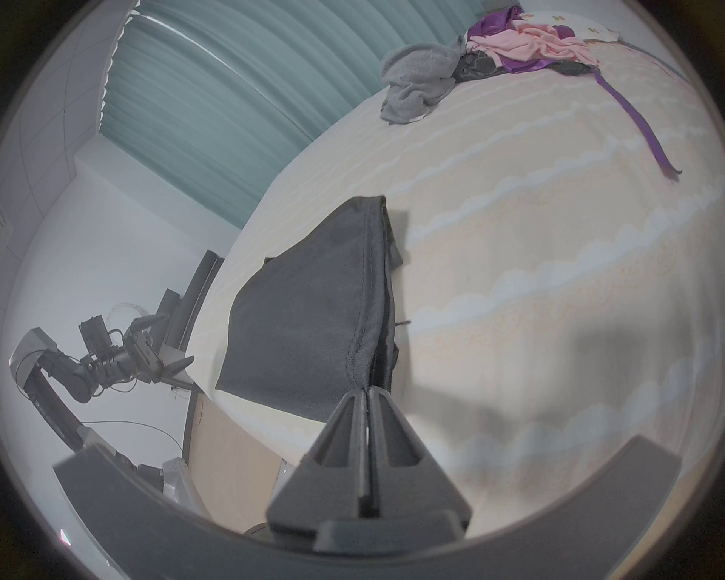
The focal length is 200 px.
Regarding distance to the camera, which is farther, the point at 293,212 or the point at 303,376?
the point at 293,212

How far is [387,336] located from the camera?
116 millimetres

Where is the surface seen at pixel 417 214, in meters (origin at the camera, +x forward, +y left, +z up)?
(0.166, -0.050, 0.068)

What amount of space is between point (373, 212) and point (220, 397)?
0.381 meters

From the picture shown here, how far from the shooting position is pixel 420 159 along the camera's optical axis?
0.203 meters

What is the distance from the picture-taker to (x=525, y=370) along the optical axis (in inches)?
2.84

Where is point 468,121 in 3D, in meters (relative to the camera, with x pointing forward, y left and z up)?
(0.180, -0.135, 0.213)

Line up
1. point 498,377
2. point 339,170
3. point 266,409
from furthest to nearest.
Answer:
point 339,170, point 266,409, point 498,377

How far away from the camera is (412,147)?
0.228 m

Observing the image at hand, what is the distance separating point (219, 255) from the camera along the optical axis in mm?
2077

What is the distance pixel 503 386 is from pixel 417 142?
29.3 cm

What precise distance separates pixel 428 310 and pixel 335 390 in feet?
0.261

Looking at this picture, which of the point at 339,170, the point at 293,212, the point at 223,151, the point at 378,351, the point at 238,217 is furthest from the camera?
the point at 238,217

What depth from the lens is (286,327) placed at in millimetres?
180

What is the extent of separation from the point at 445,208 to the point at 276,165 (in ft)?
6.619

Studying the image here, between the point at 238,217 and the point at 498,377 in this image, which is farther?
the point at 238,217

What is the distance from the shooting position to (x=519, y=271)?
9.3cm

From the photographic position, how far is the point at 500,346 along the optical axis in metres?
0.085

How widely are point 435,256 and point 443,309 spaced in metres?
0.041

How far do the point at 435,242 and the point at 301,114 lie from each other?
1.746m

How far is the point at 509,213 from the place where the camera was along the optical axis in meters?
0.109

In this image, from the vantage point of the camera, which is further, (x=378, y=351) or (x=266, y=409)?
(x=266, y=409)

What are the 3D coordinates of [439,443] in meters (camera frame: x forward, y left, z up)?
(0.080, -0.040, -0.079)
